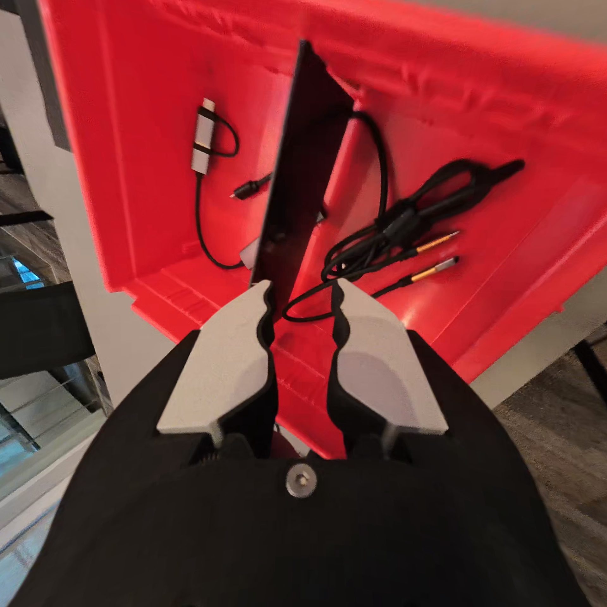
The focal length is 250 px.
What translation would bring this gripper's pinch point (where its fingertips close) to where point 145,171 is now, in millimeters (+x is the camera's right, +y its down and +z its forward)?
(-130, -98, 66)

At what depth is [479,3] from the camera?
0.127 metres

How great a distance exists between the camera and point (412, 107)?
135 mm

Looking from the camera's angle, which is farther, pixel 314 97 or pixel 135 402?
pixel 314 97

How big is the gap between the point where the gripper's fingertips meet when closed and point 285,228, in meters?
0.046

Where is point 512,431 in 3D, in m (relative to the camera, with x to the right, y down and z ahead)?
(0.779, 0.476, 0.948)

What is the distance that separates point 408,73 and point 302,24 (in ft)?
0.142

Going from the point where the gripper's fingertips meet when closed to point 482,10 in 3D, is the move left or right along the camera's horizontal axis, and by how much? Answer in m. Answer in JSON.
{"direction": "right", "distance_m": 0.089}

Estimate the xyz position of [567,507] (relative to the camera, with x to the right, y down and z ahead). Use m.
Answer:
(1.026, 0.793, 0.988)

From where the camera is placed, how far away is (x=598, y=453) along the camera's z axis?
845 millimetres

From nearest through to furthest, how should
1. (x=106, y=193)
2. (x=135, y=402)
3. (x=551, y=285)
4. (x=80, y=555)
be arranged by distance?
(x=80, y=555) → (x=135, y=402) → (x=551, y=285) → (x=106, y=193)

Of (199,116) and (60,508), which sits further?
(199,116)

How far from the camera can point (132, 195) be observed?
0.695ft

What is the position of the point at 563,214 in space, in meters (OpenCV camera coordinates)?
(0.136, -0.047, 0.133)

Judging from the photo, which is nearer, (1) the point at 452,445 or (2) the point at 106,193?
(1) the point at 452,445

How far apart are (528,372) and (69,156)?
0.587 m

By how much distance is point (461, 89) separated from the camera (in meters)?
0.093

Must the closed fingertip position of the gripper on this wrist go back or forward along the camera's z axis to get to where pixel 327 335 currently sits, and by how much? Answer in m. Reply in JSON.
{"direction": "forward", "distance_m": 0.114}

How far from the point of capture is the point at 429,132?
15.4 cm

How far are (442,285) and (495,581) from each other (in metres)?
0.175

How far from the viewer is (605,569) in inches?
42.04

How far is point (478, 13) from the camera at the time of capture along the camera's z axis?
0.422 ft

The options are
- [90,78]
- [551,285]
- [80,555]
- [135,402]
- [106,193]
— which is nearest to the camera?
[80,555]

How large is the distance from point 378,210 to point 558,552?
0.600ft

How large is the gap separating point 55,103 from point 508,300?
535mm

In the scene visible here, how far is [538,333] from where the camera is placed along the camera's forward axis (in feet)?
0.566

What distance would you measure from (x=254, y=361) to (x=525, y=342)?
0.198 m
